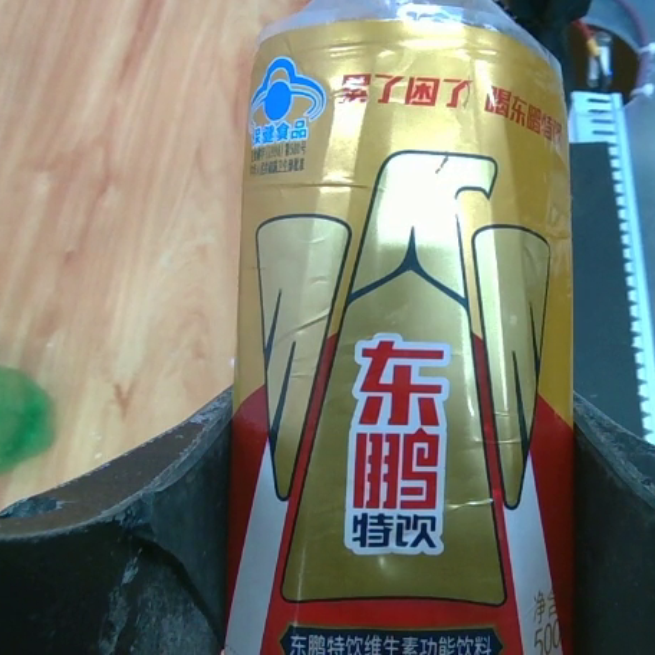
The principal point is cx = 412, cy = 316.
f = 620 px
What translation vector, in centimeters, points from the camera to the yellow label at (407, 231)? Axes: x right, y down, z forward.
Answer:
[-0.1, -1.3, 9.3]
